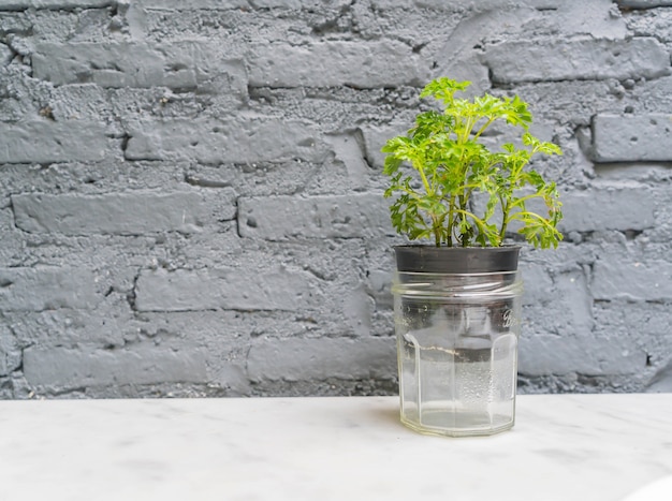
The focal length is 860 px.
**The brick seen at (111, 212) or the clear glass jar seen at (458, 350), farther from camera?**
The brick

**What's the camera's distance to the point at (15, 263)?**
713 mm

**Looking at this photo, what's the depth of the black plastic pot?**
588 mm

**Does the point at (439, 337) lie farther from the camera than the point at (261, 214)? Return a boolean.**
False

**Please report the distance between the lens and the point at (379, 295).**
711 mm

